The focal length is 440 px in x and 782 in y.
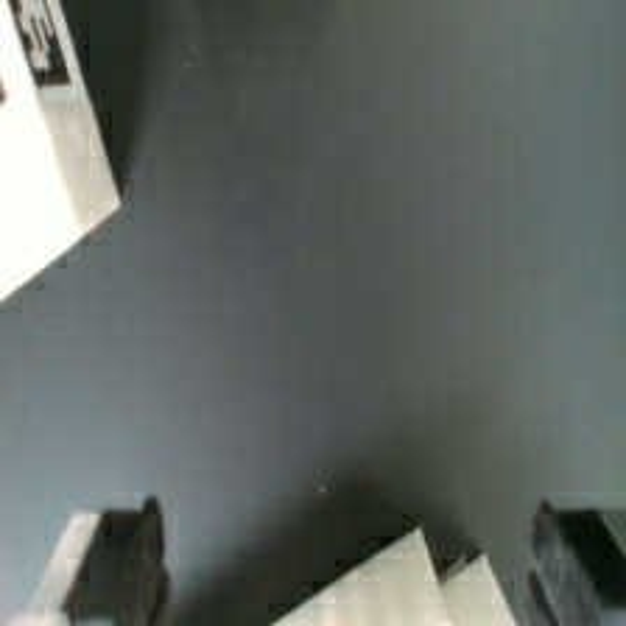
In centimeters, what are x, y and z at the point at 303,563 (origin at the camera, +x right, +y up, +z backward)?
(-0.5, -5.1, -15.6)

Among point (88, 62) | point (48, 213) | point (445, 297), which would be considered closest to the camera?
point (48, 213)

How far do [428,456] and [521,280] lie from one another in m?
0.046

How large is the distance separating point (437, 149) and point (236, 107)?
0.063 m

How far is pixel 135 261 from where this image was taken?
0.135m

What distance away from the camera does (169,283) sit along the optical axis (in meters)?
0.137

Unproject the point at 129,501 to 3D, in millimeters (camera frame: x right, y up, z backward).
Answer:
(-62, -36, -146)

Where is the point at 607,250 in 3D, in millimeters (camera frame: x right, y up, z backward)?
(99, 11, -150)

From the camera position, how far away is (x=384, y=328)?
0.146 metres

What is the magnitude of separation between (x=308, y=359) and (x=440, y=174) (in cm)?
5.4

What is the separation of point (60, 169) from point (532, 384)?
148 millimetres

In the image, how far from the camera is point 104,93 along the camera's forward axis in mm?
127

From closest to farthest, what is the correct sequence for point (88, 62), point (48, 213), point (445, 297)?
point (48, 213), point (88, 62), point (445, 297)

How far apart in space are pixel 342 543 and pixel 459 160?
0.274 ft

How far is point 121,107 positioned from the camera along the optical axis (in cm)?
12.8

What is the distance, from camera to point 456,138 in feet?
0.457

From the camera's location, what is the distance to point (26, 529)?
14.4cm

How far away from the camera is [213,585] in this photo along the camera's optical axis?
0.506 ft

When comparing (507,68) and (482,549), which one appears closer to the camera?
(507,68)

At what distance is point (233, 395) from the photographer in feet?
0.474

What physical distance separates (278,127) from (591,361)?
0.118 m

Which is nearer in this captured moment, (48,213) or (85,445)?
(48,213)
